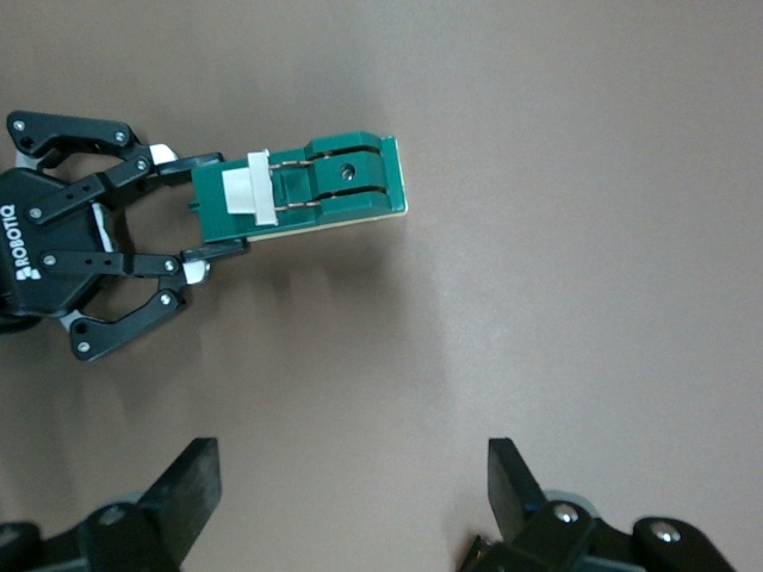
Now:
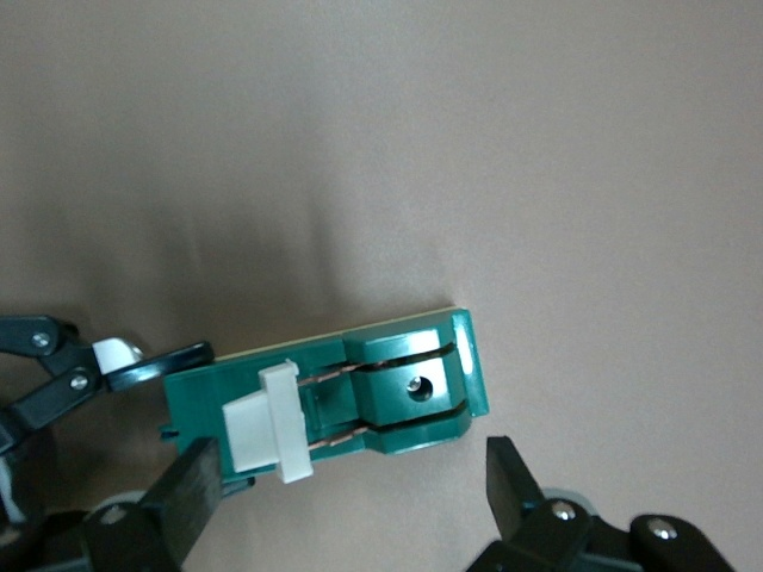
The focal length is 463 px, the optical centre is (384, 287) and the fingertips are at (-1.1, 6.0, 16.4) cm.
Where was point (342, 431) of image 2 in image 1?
[300, 205]
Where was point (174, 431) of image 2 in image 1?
[196, 203]
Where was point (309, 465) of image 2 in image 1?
[274, 217]
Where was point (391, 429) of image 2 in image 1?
[326, 197]
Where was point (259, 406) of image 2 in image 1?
[244, 174]
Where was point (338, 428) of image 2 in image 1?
[297, 202]
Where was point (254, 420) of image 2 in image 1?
[241, 182]
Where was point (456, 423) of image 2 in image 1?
[371, 197]
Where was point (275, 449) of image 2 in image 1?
[253, 203]
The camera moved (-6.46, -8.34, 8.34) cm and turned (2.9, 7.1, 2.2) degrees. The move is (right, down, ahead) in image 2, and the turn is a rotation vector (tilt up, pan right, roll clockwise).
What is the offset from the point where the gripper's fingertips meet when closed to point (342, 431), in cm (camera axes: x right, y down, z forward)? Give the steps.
Same point in image 1: (300, 205)
Lens distortion: small
Without the rotation = (300, 205) rotated by (-2.9, -7.1, -2.2) degrees = (237, 231)
Shift in y = 231 - 431 = -200 px
Pixels from centre = 231 - 287 = -56 px
Depth = (focal length * move down - pixels from centre * move ahead) / shift = (463 * (-8.34) - (-56) * 8.34) / (-200) = (-3861.42 - (-467.04)) / (-200) = -3394.38 / (-200) = 17.0 cm
Right of the camera = (x - centre x) * depth / focal length = (342 - 384) * 17.0 / 463 = -1.5 cm
Down from the camera = (y - centre y) * depth / focal length = (431 - 287) * 17.0 / 463 = 5.3 cm
Offset = (right, down, depth) - fingertips = (-1.5, 5.3, 17.0) - (-1.1, 6.0, 16.4) = (-0.4, -0.7, 0.6) cm
Is that point where the fingertips would close? maybe
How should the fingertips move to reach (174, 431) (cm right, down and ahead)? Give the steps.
Same point in image 1: (196, 203)
Lens distortion: small
Without the rotation = (196, 203) rotated by (-2.9, -7.1, -2.2) degrees = (124, 231)
Shift in y = 231 - 431 = -200 px
Pixels from centre = 231 - 287 = -56 px
Depth = (focal length * move down - pixels from centre * move ahead) / shift = (463 * (-8.34) - (-56) * 8.34) / (-200) = (-3861.42 - (-467.04)) / (-200) = -3394.38 / (-200) = 17.0 cm
Right of the camera = (x - centre x) * depth / focal length = (174 - 384) * 17.0 / 463 = -7.7 cm
Down from the camera = (y - centre y) * depth / focal length = (431 - 287) * 17.0 / 463 = 5.3 cm
Offset = (right, down, depth) - fingertips = (-7.7, 5.3, 17.0) - (-1.1, 6.0, 16.4) = (-6.6, -0.7, 0.6) cm
Is that point where the fingertips would close? no
